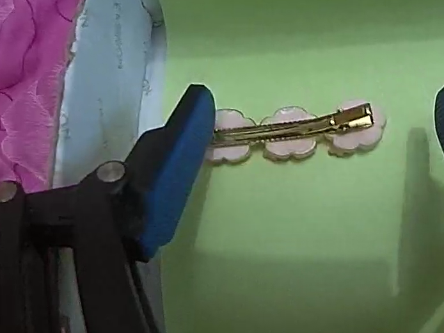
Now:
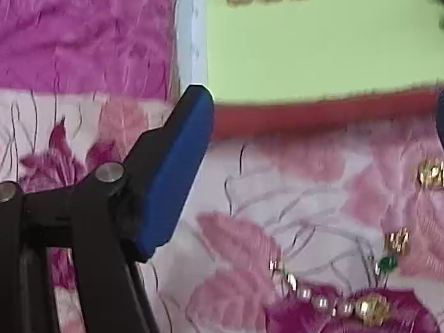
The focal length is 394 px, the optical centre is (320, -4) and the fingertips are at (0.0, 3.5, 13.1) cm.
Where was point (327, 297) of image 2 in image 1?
out of view
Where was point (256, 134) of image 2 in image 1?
out of view
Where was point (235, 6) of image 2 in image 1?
[219, 164]
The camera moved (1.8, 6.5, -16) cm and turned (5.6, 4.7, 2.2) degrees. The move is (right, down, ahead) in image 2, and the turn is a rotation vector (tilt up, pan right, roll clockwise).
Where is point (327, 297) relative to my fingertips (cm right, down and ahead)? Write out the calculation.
Match in image 1: out of view, so can't triangulate
Estimated depth ~ 15.2 cm
Right of the camera ~ 0.3 cm
Down from the camera ~ 14.8 cm
Offset = (right, down, depth) - fingertips = (0.3, 14.8, 15.2) - (0.0, 3.5, 13.1) = (0.3, 11.3, 2.1) cm
Between the fingers? no
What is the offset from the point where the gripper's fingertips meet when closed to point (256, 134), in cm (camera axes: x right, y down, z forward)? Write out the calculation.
Match in image 1: out of view, so can't triangulate
Estimated depth ~ 20.5 cm
Right of the camera ~ -3.6 cm
Down from the camera ~ 7.5 cm
Offset = (right, down, depth) - fingertips = (-3.6, 7.5, 20.5) - (0.0, 3.5, 13.1) = (-3.6, 4.0, 7.4) cm
Between the fingers? no
